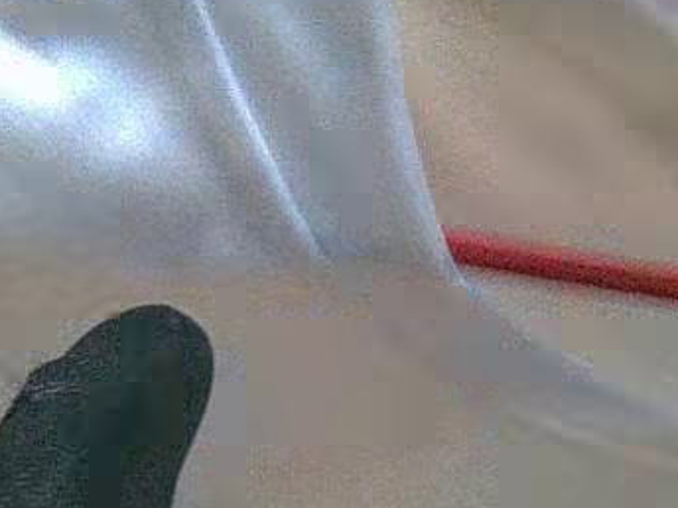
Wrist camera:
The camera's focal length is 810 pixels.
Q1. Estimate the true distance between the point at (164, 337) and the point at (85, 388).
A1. 1.0 centimetres

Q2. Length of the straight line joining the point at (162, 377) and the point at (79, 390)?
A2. 0.8 centimetres

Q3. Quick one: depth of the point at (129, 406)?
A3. 7.6 centimetres

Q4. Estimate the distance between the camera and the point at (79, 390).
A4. 7.9 centimetres

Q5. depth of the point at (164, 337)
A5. 8.6 centimetres

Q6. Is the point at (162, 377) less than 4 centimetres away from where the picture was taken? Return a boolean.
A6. false

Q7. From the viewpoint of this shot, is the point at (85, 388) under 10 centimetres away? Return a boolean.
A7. true

